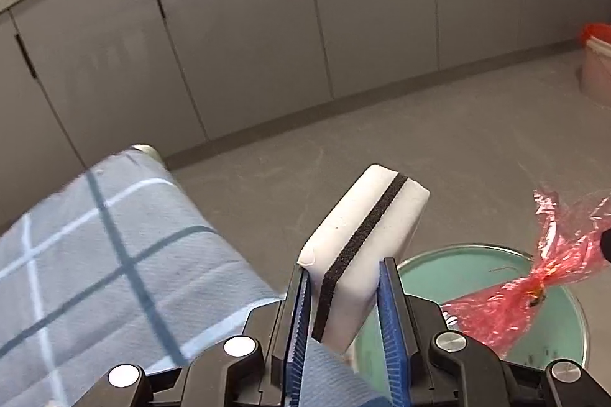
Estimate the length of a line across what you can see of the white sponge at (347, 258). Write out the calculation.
True span ≈ 6.2 cm
Endpoints: (314, 319), (395, 172)
Apparent span = √((395 − 314)² + (319 − 172)²) = 168 px
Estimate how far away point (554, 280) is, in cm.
17.3
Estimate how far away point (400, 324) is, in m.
0.082
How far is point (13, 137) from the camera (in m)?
0.878
